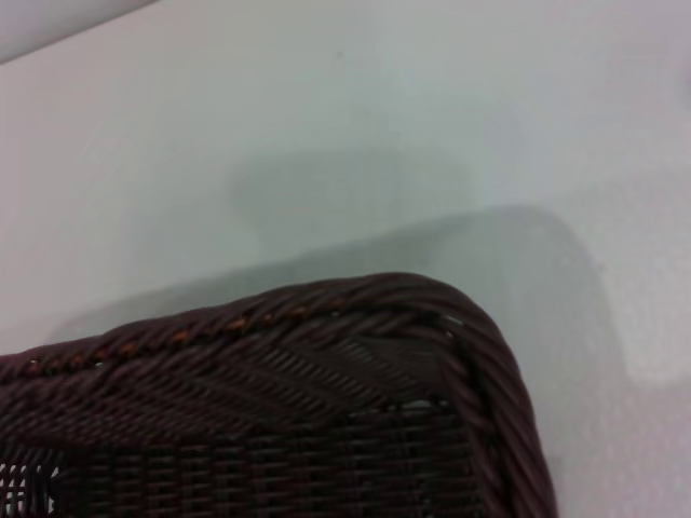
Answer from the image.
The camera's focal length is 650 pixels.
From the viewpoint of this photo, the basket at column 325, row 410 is twenty-seven centimetres away.
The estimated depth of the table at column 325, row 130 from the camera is thirty-three centimetres.
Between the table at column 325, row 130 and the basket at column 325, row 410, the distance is fourteen centimetres.
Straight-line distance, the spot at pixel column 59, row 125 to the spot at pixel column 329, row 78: nineteen centimetres.
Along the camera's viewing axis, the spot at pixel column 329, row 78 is thirty-three centimetres out.
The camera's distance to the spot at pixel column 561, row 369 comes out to twenty-six centimetres.
